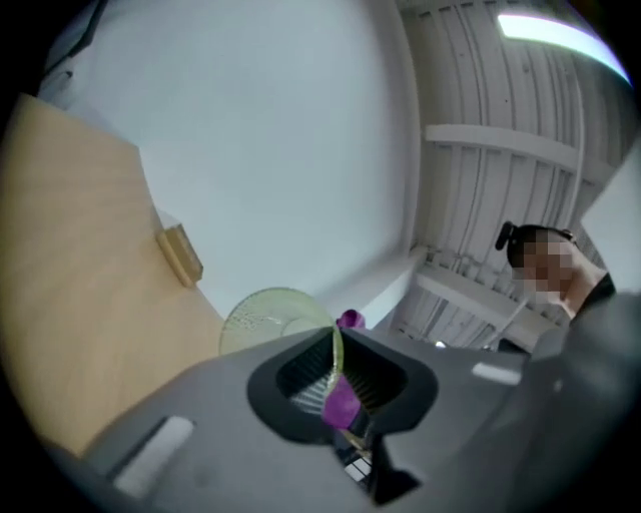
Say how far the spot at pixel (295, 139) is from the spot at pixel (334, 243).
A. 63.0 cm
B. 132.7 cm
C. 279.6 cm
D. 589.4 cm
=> A.
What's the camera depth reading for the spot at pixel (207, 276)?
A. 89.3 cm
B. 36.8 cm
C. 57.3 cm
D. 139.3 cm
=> C.
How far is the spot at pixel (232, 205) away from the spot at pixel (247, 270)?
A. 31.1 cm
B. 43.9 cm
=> A.
